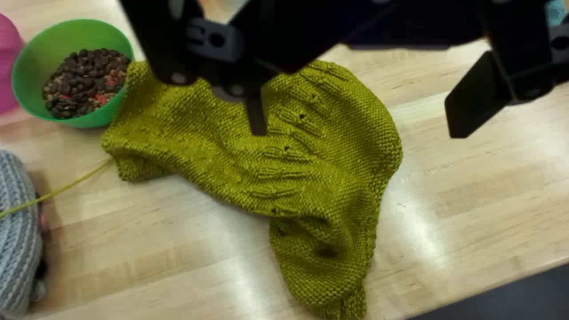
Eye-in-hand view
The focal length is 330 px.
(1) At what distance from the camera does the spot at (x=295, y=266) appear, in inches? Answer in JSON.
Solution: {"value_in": 11.6}
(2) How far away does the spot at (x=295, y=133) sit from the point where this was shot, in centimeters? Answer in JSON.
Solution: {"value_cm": 32.8}
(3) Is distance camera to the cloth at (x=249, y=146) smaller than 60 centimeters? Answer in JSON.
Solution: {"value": true}
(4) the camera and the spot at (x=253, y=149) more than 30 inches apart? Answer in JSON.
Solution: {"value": false}
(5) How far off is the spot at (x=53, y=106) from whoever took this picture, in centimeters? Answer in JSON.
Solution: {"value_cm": 35.6}
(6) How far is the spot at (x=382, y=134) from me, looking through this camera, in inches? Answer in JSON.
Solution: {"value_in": 12.4}
